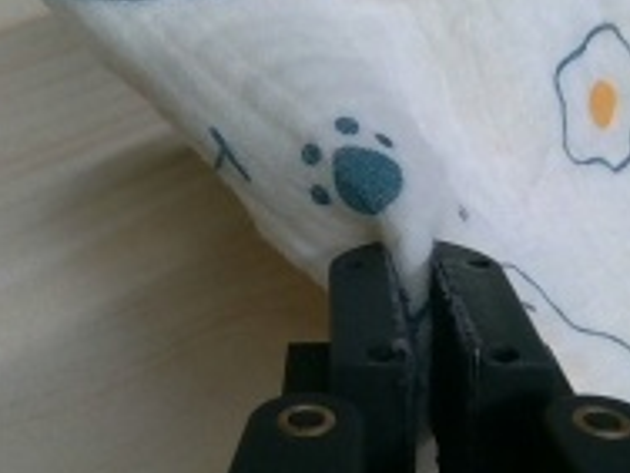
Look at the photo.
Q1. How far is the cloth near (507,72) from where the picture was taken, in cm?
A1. 14.5 cm.

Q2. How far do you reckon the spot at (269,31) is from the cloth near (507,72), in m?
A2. 0.057 m.

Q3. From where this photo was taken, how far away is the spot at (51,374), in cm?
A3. 15.7 cm.

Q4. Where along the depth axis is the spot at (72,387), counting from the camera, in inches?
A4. 6.2 in.

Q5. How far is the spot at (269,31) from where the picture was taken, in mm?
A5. 109 mm.

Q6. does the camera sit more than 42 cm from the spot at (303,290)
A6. Nope.

